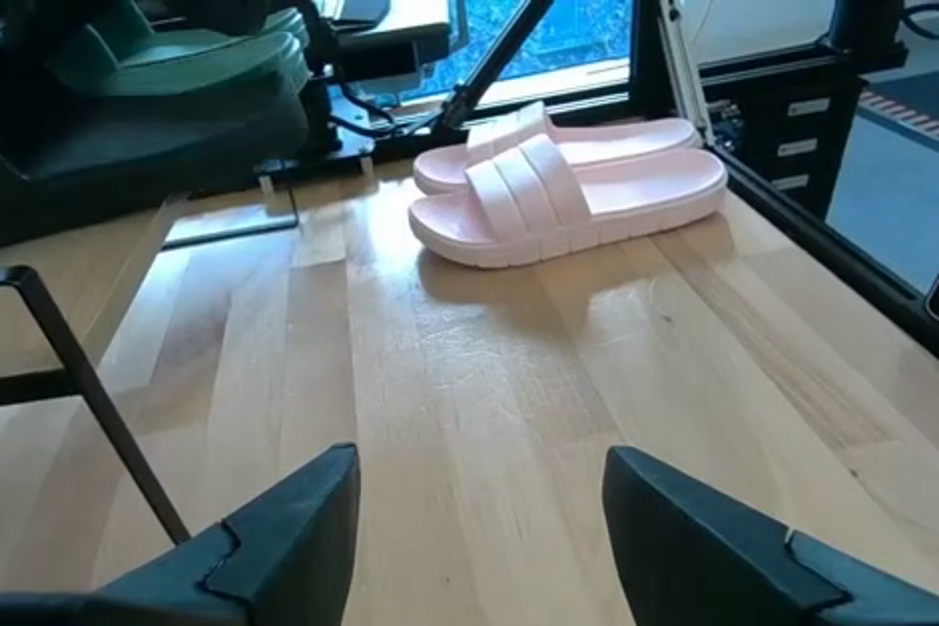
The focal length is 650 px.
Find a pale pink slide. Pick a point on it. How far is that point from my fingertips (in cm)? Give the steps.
Where the fingertips would meet: at (486, 480), depth ≈ 11.0 cm
Pale pink slide: at (543, 208), depth ≈ 47.9 cm
Ahead = object depth - fingertip depth = 47.9 - 11.0 = 36.9 cm
Right of the fingertips ≈ 7.7 cm
Down from the fingertips ≈ -13.7 cm
Distance = sqrt(ahead^2 + right^2 + down^2) = sqrt(36.9^2 + 7.7^2 + (-13.7)^2) = 40.1 cm
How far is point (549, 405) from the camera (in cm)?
37.8
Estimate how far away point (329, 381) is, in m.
0.423
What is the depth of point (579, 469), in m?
0.337
